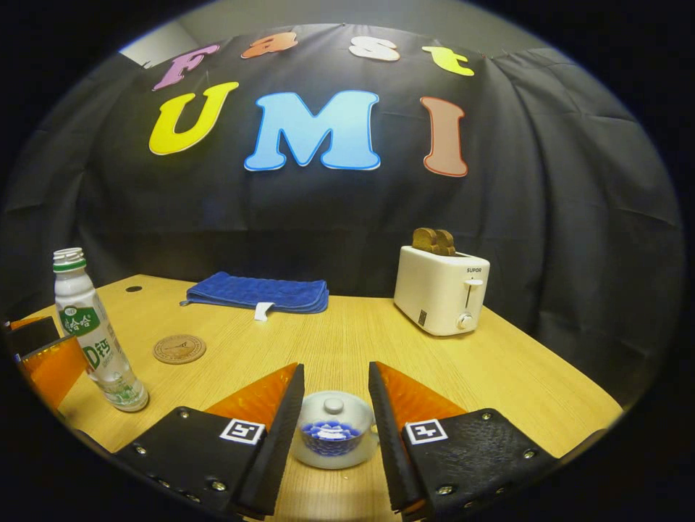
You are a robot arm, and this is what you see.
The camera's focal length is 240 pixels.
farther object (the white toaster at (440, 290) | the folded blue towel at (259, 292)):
folded blue towel
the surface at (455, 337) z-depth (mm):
391
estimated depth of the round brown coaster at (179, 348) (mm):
261
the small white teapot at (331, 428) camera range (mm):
113
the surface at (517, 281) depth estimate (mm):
554
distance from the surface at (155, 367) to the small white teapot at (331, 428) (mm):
269
